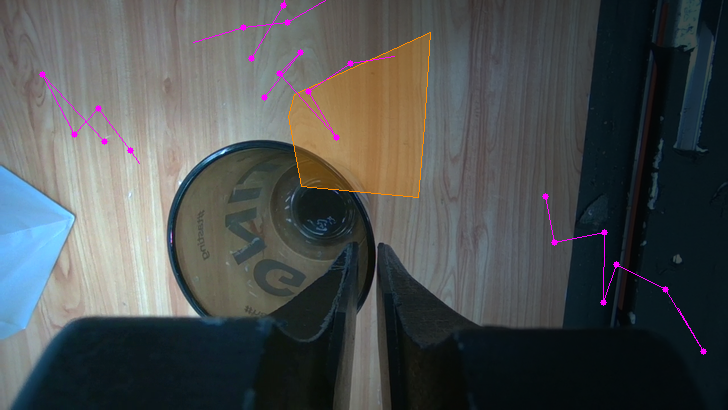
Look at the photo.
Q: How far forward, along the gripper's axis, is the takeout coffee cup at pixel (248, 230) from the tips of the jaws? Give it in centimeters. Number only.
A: 3
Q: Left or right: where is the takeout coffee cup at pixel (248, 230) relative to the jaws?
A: left
